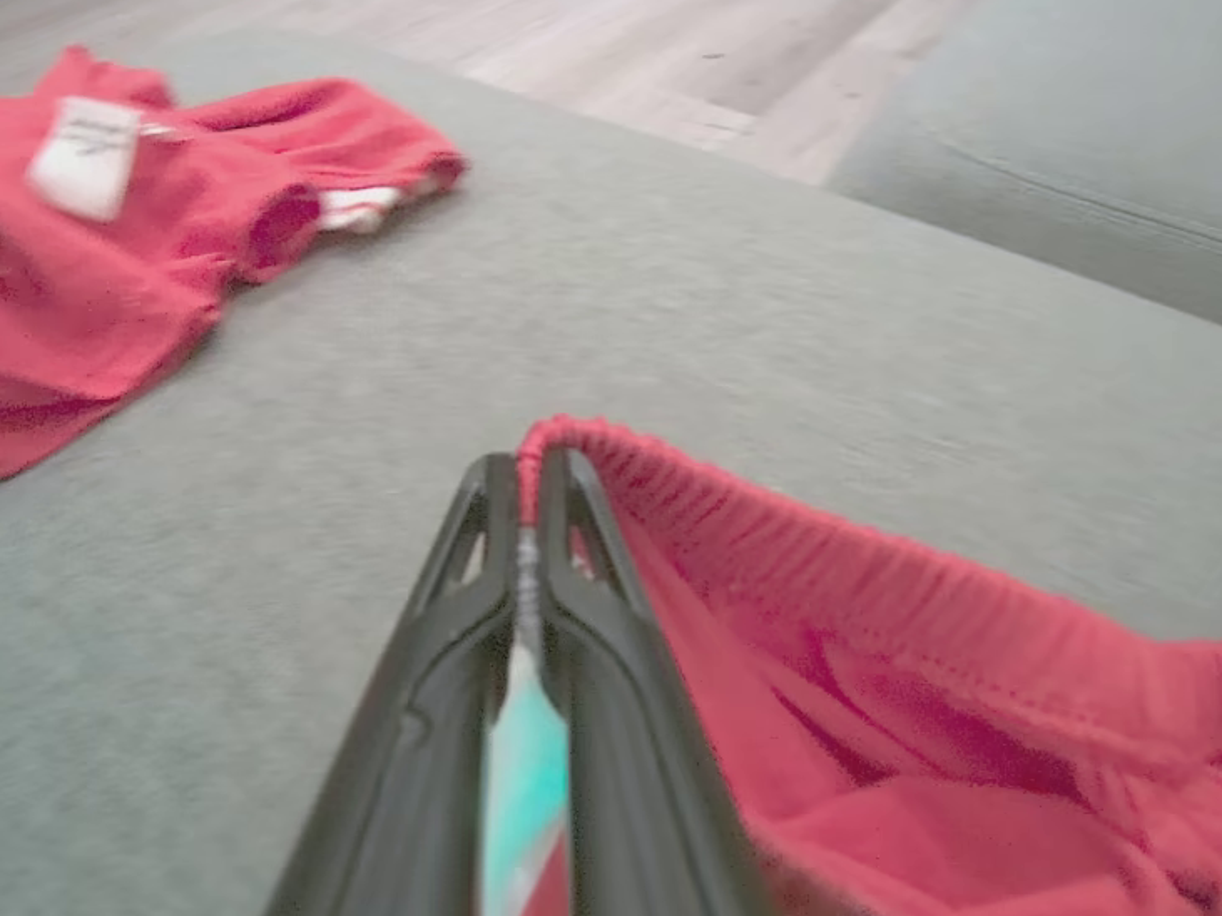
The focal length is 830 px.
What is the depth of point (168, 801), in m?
0.154
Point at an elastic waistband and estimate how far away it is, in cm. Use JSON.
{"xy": [1172, 702], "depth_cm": 13.9}
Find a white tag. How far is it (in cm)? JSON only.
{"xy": [87, 156], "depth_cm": 24.5}
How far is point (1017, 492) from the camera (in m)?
0.196
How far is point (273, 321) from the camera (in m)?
0.250
